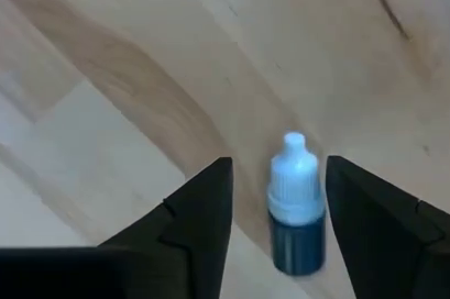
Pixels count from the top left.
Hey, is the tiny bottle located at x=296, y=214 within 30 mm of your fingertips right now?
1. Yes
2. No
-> 1
